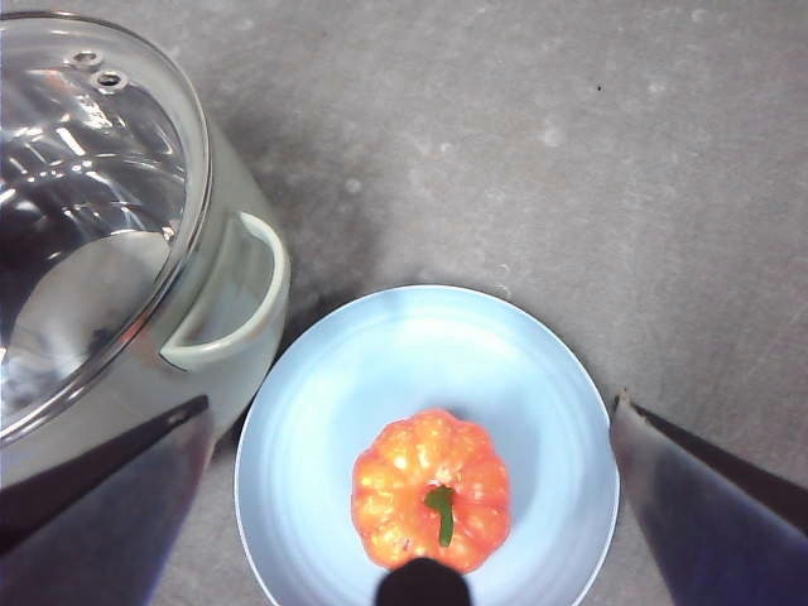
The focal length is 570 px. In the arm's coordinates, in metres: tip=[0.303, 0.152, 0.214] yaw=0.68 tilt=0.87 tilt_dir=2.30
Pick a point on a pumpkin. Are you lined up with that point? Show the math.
Pumpkin: at (431, 486)
Spot straight below the gripper: (429, 506)
Offset right in the picture ≈ 0.001 m
Offset up in the picture ≈ 0.009 m
Picture right, in the arm's axes = (cos(yaw), sin(yaw)) = (cos(0.68), sin(0.68)) = (0.778, 0.629)
Picture up, in the arm's axes = (-sin(yaw), cos(yaw)) = (-0.629, 0.778)
Move = offset right * picture right + offset up * picture up = 0.001 * (0.778, 0.629) + 0.009 * (-0.629, 0.778) = (-0.005, 0.008) m
Target = tip + move = (0.303, 0.152) + (-0.005, 0.008) = (0.298, 0.160) m
Length of the move = sqrt((-0.005)^2 + 0.008^2) = 0.009 m
Lined up (within 0.02 m)? 0.009 < 0.02, so yes
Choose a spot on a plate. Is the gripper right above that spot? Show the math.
Plate: at (417, 340)
Spot straight below the gripper: (429, 506)
Offset right in the picture ≈ -0.008 m
Offset up in the picture ≈ 0.104 m
Picture right, in the arm's axes = (cos(yaw), sin(yaw)) = (cos(0.68), sin(0.68)) = (0.778, 0.629)
Picture up, in the arm's axes = (-sin(yaw), cos(yaw)) = (-0.629, 0.778)
Move = offset right * picture right + offset up * picture up = -0.008 * (0.778, 0.629) + 0.104 * (-0.629, 0.778) = (-0.072, 0.076) m
Target = tip + move = (0.303, 0.152) + (-0.072, 0.076) = (0.231, 0.228) m
Length of the move = sqrt((-0.072)^2 + 0.076^2) = 0.105 m
Lined up (within 0.02 m)? 0.105 >= 0.02, so no
